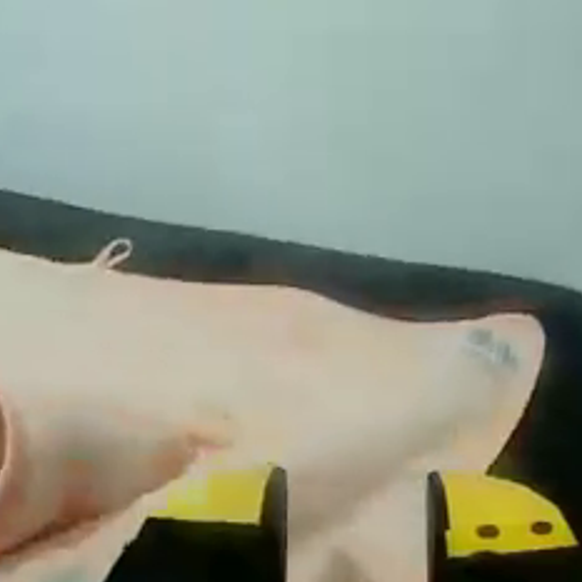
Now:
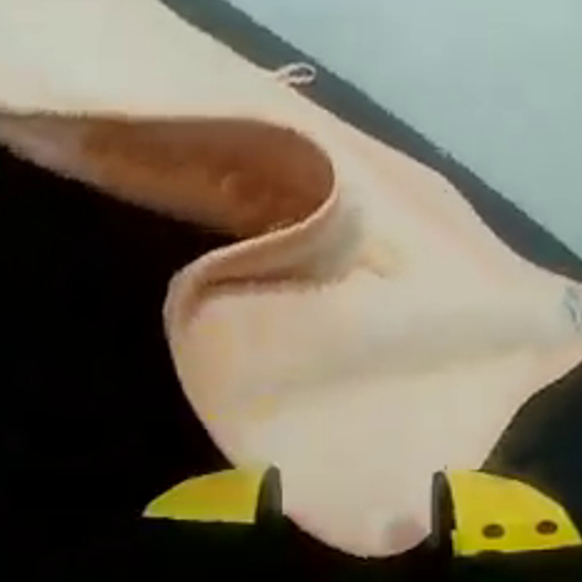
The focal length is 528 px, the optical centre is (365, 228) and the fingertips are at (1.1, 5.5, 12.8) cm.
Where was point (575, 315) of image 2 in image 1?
[489, 360]
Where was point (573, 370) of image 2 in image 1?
[518, 410]
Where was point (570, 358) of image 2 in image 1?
[512, 408]
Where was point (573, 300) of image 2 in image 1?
[483, 344]
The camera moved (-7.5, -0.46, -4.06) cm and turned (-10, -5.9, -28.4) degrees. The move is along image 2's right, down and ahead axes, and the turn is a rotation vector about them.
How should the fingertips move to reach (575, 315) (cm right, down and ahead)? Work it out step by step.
Same point in image 1: (489, 360)
Lens distortion: too large to triangulate
Depth ≈ 33.5 cm
Right of the camera ≈ 14.3 cm
Down from the camera ≈ 6.0 cm
Offset = (right, down, depth) - fingertips = (14.3, 6.0, 33.5) - (1.1, 5.5, 12.8) = (13.2, 0.5, 20.7) cm
If I closed now, would that point be between the fingertips? no
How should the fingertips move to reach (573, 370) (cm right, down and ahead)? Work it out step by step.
Same point in image 1: (518, 410)
Lens distortion: too large to triangulate
Depth ≈ 32.3 cm
Right of the camera ≈ 13.8 cm
Down from the camera ≈ 9.5 cm
Offset = (right, down, depth) - fingertips = (13.8, 9.5, 32.3) - (1.1, 5.5, 12.8) = (12.7, 4.0, 19.5) cm
If I closed now, would that point be between the fingertips? no
